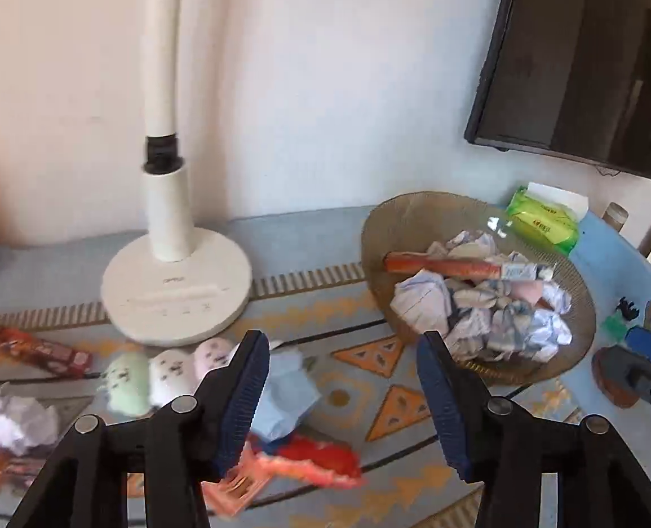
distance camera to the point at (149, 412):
8.9 inches.
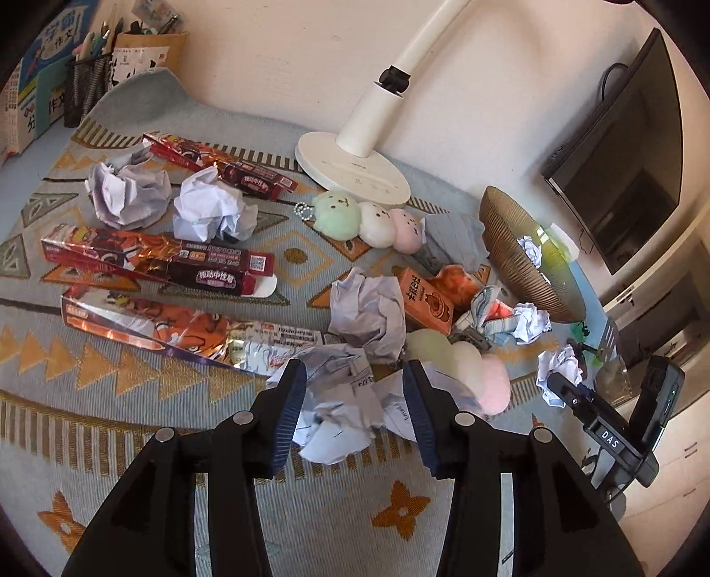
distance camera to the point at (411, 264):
10.7 inches.
